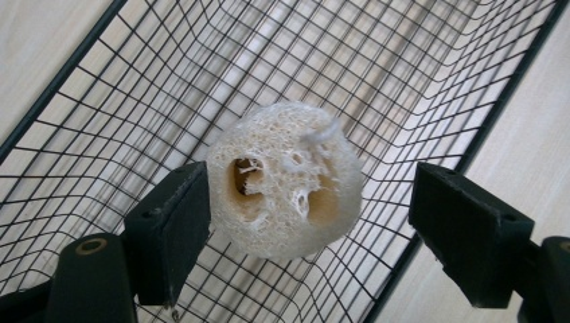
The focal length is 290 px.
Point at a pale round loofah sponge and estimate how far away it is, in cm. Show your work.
Position in the image: (285, 178)
Opposite edges: (279, 104), (291, 257)
Size in pixels = sqrt((291 - 279)^2 + (257 - 104)^2) = 153 px
True size: about 5.9 cm
Distance from the camera = focal length * true size / size in pixels = 290 * 5.9 / 153 = 11.2 cm
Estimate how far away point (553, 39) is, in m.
0.20
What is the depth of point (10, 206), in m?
0.18
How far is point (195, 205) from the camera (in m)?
0.08
